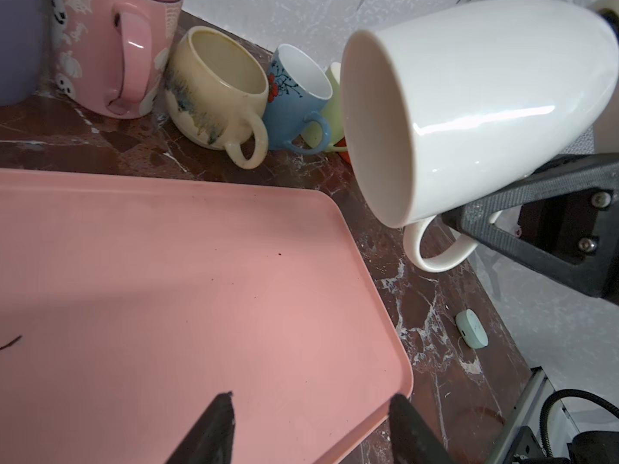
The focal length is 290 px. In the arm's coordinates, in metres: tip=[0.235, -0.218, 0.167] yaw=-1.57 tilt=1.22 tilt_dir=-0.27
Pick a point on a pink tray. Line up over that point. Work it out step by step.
Pink tray: pixel (171, 292)
Going straight down, the gripper lands at: (174, 456)
Gap right in the picture ≈ -0.031 m
Gap up in the picture ≈ 0.103 m
Picture right, in the arm's axes = (cos(yaw), sin(yaw)) = (cos(-1.57), sin(-1.57)) = (0.001, -1.000)
Picture up, in the arm's axes = (-sin(yaw), cos(yaw)) = (1.000, 0.001)
Move = gap right · picture right + gap up · picture up = -0.031 · (0.001, -1.000) + 0.103 · (1.000, 0.001) = (0.103, 0.031) m
Target = tip + move = (0.235, -0.218) + (0.103, 0.031) = (0.338, -0.187) m
Distance to move = √(0.103² + 0.031²) = 0.108 m
Lined up before the move (within 0.02 m)? 0.108 ≥ 0.02, so no
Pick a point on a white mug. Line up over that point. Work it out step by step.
White mug: pixel (473, 87)
Going straight down, the gripper lands at: (174, 456)
Gap right in the picture ≈ 0.013 m
Gap up in the picture ≈ 0.086 m
Picture right, in the arm's axes = (cos(yaw), sin(yaw)) = (cos(-1.57), sin(-1.57)) = (0.001, -1.000)
Picture up, in the arm's axes = (-sin(yaw), cos(yaw)) = (1.000, 0.001)
Move = gap right · picture right + gap up · picture up = 0.013 · (0.001, -1.000) + 0.086 · (1.000, 0.001) = (0.086, -0.013) m
Target = tip + move = (0.235, -0.218) + (0.086, -0.013) = (0.321, -0.231) m
Distance to move = √(0.086² + (-0.013)²) = 0.087 m
Lined up before the move (within 0.02 m)? 0.087 ≥ 0.02, so no
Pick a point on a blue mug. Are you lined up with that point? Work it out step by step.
Blue mug: pixel (300, 91)
Going straight down, the gripper lands at: (174, 456)
Gap right in the picture ≈ 0.023 m
Gap up in the picture ≈ 0.317 m
Picture right, in the arm's axes = (cos(yaw), sin(yaw)) = (cos(-1.57), sin(-1.57)) = (0.001, -1.000)
Picture up, in the arm's axes = (-sin(yaw), cos(yaw)) = (1.000, 0.001)
Move = gap right · picture right + gap up · picture up = 0.023 · (0.001, -1.000) + 0.317 · (1.000, 0.001) = (0.317, -0.023) m
Target = tip + move = (0.235, -0.218) + (0.317, -0.023) = (0.552, -0.241) m
Distance to move = √(0.317² + (-0.023)²) = 0.318 m
Lined up (within 0.02 m)? 0.318 ≥ 0.02, so no
